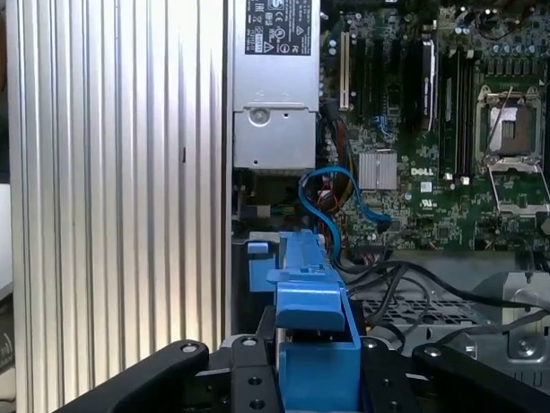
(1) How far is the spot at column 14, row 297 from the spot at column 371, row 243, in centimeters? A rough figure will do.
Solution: 45 cm
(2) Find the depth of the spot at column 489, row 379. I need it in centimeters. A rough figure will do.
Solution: 9 cm
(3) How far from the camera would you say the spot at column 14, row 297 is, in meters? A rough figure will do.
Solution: 0.44 m
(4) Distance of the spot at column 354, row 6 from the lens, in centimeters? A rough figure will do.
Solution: 41 cm
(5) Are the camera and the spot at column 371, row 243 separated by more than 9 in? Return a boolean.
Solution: true
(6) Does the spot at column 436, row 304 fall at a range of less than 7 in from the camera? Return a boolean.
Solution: false
